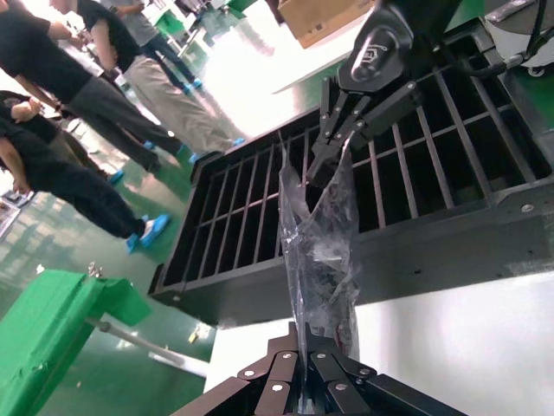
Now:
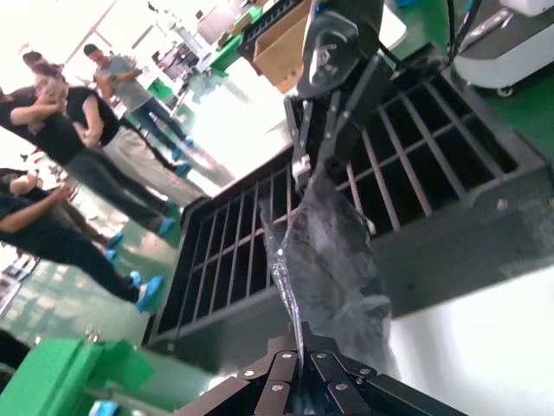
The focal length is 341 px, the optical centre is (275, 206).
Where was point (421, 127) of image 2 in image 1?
[453, 112]
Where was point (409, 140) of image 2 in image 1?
[438, 124]
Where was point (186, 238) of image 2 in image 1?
[196, 192]
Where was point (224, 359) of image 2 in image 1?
[225, 314]
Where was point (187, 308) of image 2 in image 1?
[193, 263]
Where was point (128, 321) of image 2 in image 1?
[125, 258]
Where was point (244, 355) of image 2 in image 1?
[244, 314]
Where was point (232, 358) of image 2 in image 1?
[232, 314]
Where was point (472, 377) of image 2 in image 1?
[461, 362]
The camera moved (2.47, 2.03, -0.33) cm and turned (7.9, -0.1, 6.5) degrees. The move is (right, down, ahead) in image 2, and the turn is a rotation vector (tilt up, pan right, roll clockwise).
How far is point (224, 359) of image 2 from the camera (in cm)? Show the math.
Same point in image 1: (225, 314)
Lens distortion: small
Without the rotation = (225, 314) rotated by (-7.9, 0.1, -6.5) degrees = (239, 374)
Disparity in x = 239 - 224 = 15 px
Pixels from centre = 239 - 275 = -36 px
Depth = (focal length × move right - pixels from centre × move ahead) / disparity = (341 × 2.47 - (-36) × (-0.33)) / 15 = (842.27 - 11.88) / 15 = 830.39 / 15 = 55.4 cm
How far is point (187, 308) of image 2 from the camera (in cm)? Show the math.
Same point in image 1: (193, 263)
Lens distortion: small
Without the rotation = (193, 263) rotated by (-7.9, 0.1, -6.5) degrees = (201, 322)
Disparity in x = 201 - 187 = 14 px
Pixels from centre = 201 - 275 = -74 px
Depth = (focal length × move right - pixels from centre × move ahead) / disparity = (341 × 2.47 - (-74) × (-0.33)) / 14 = (842.27 - 24.42) / 14 = 817.85 / 14 = 58.4 cm
